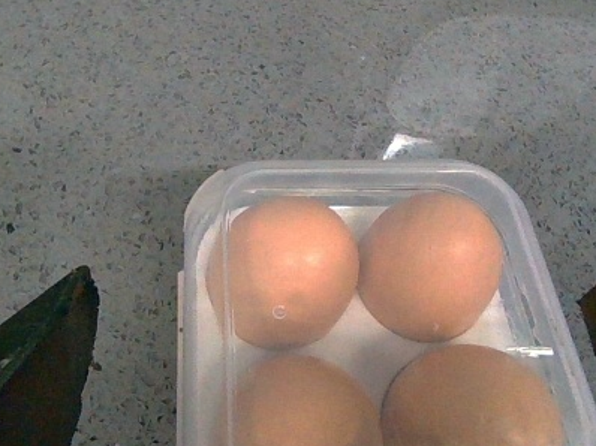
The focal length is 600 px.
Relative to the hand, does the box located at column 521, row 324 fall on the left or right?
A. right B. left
A
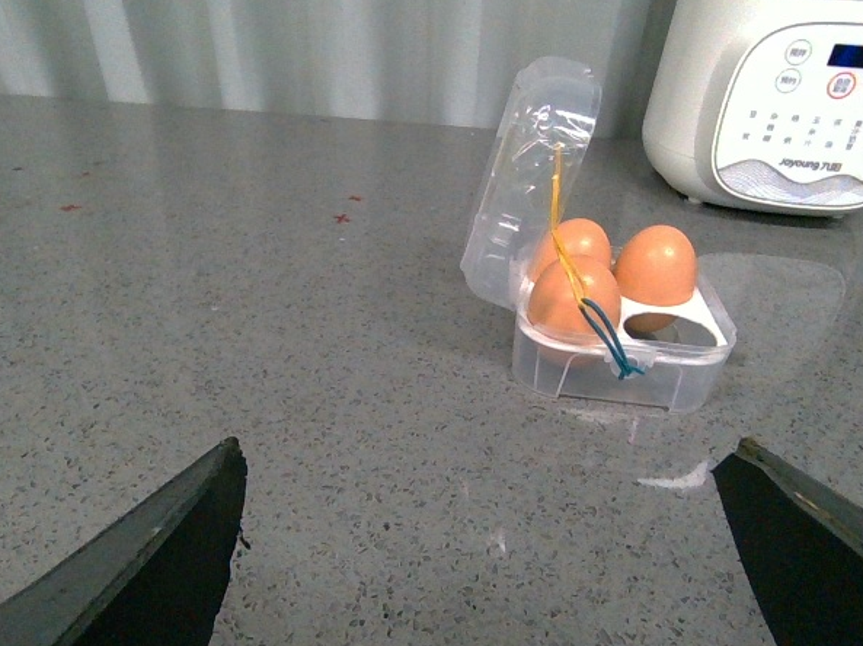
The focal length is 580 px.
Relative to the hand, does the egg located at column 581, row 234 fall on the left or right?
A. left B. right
B
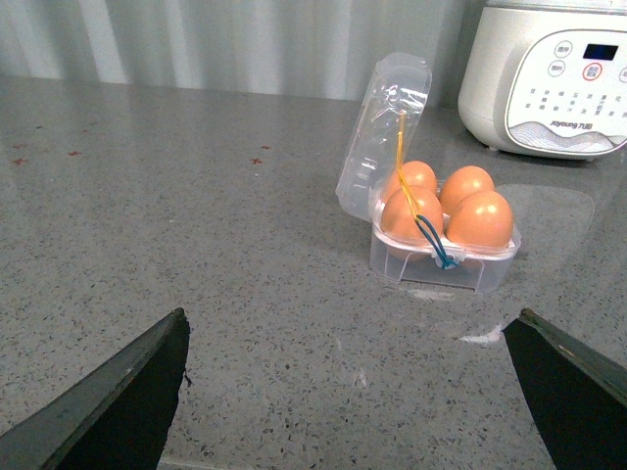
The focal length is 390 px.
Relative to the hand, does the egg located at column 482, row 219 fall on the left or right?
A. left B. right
B
